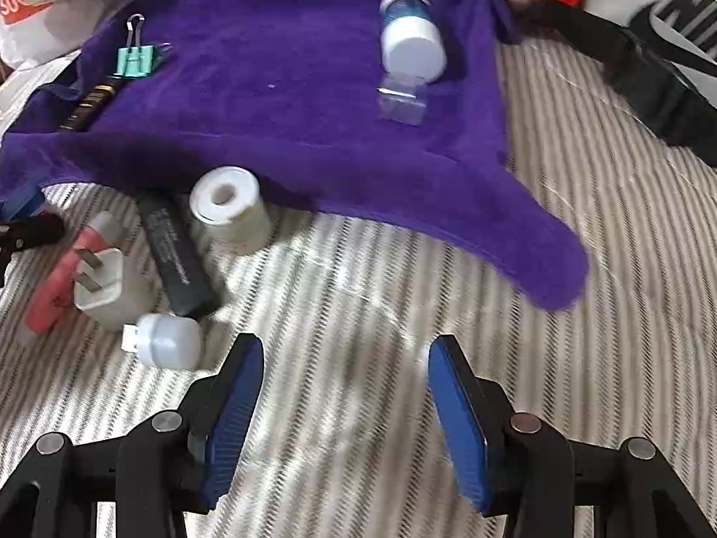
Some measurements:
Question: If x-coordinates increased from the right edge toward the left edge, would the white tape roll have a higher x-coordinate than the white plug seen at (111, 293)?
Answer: No.

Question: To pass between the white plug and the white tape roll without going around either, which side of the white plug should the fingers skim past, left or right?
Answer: Right.

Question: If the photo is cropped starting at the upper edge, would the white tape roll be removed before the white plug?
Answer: Yes.

